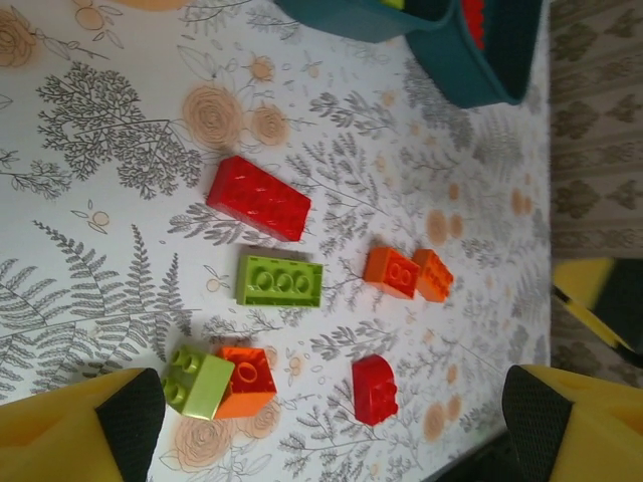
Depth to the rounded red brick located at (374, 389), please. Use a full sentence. The distance from the camera to the rounded red brick located at (374, 389) is 315 mm.
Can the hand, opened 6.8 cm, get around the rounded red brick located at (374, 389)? Yes
